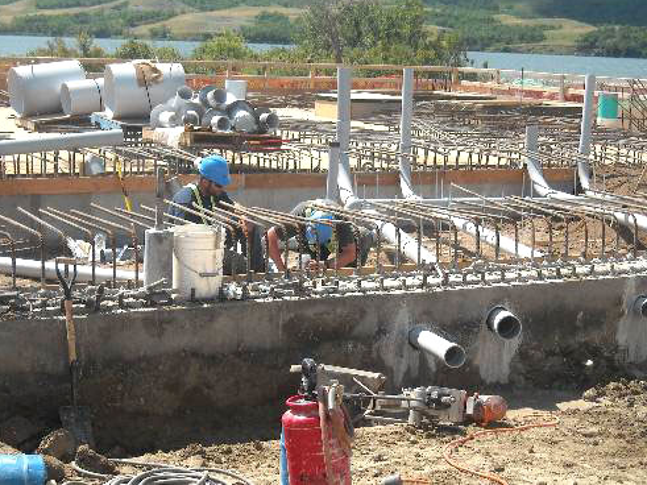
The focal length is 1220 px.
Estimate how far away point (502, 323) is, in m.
10.336
